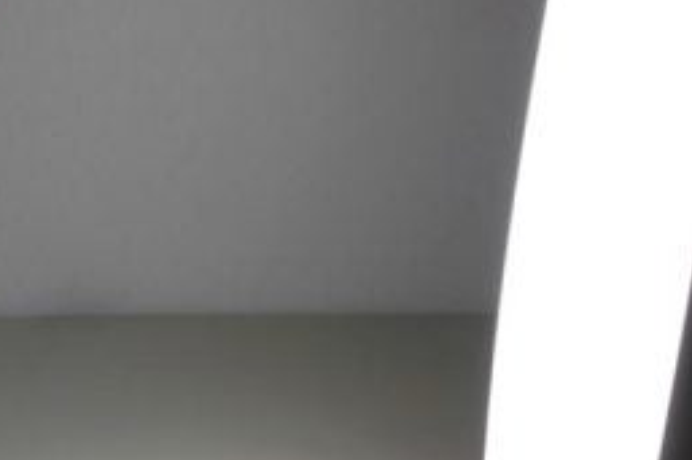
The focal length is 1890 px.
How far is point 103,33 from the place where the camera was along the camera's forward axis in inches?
54.5

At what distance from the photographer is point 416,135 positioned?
144 cm

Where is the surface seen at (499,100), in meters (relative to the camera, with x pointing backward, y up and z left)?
(-1.43, 0.10, -0.12)

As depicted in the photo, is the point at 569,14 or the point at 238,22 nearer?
the point at 569,14

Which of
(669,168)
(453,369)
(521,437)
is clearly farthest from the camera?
(453,369)

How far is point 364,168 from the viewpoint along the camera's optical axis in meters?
1.44

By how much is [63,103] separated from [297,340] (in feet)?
0.82

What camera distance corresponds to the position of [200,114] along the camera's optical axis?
1.42 m

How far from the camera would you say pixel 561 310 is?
0.80 m

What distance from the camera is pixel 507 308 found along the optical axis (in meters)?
0.90

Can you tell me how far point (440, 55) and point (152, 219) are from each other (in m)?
0.25

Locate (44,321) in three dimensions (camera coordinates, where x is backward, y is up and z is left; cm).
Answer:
(-145, -7, 23)

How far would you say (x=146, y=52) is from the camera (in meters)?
1.39

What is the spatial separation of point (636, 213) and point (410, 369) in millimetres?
665

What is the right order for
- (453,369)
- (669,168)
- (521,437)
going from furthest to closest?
1. (453,369)
2. (521,437)
3. (669,168)

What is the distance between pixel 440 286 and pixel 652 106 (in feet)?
2.54

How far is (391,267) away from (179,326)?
172mm

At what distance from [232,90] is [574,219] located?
2.13 ft

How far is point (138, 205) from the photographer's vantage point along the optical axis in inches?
56.6

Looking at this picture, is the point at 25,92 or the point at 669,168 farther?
the point at 25,92

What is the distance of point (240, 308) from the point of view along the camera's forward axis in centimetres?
148

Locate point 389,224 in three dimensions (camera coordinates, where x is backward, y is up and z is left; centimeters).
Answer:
(-146, 0, -3)

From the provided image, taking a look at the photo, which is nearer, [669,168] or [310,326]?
[669,168]
